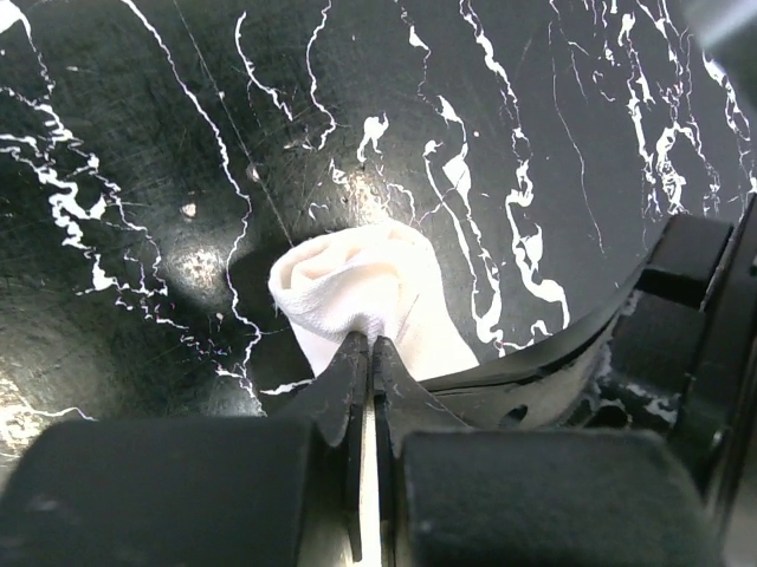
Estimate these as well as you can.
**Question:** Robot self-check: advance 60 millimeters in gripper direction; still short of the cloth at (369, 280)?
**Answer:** No

